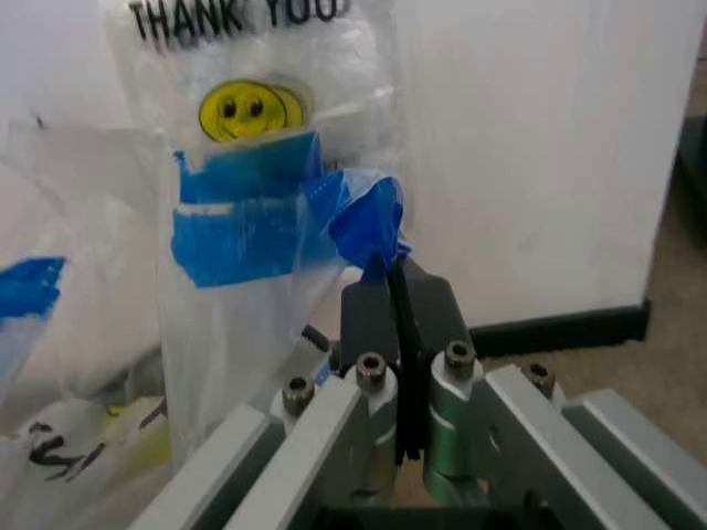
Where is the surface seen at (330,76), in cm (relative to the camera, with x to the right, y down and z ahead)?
(-2.2, -16.5, 41.3)

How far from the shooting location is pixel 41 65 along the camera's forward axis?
458 millimetres

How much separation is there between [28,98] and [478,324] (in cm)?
68.5

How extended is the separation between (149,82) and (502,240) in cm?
48.8

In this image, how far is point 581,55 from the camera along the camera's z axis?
415mm

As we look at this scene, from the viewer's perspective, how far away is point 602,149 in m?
0.456

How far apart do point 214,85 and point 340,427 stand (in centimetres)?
42.8

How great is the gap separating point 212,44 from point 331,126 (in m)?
0.151

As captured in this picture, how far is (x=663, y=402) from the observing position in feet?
1.595

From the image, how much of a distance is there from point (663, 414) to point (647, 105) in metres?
0.304

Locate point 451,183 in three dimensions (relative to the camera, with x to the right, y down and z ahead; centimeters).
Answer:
(13.6, -8.5, 48.2)

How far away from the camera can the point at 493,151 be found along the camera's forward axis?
18.23 inches

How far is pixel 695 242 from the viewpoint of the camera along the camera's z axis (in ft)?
2.251

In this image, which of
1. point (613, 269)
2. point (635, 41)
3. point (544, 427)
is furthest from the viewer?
point (613, 269)

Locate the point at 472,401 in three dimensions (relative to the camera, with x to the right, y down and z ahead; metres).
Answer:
(0.029, 0.023, 0.084)

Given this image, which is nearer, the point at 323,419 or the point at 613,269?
the point at 323,419

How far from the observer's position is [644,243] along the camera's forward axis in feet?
1.648

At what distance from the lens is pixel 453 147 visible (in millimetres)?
464

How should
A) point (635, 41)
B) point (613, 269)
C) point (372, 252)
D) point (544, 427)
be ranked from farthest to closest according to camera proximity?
point (613, 269) → point (635, 41) → point (372, 252) → point (544, 427)

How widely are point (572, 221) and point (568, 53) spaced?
0.556ft

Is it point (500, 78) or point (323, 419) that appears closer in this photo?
point (323, 419)

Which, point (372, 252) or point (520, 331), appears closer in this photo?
point (372, 252)

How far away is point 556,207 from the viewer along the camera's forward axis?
1.601 ft
